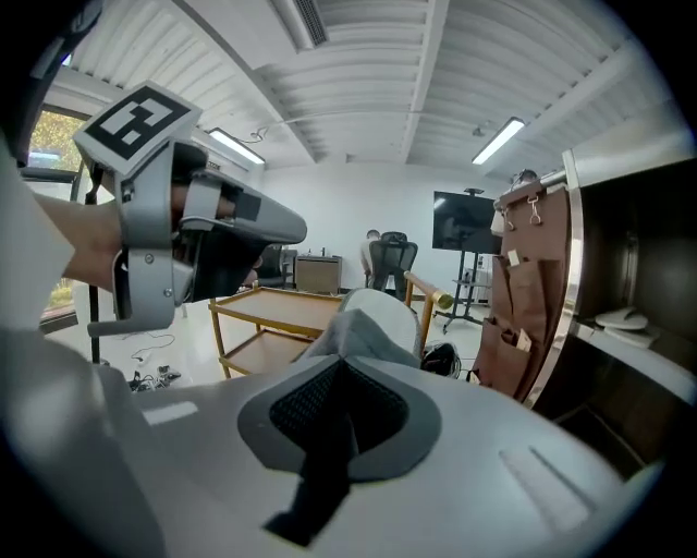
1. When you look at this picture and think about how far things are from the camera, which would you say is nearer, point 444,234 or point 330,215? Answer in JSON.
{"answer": "point 444,234"}
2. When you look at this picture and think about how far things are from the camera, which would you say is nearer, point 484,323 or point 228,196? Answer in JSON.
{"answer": "point 228,196"}
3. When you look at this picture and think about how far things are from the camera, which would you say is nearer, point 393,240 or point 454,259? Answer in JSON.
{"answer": "point 393,240"}
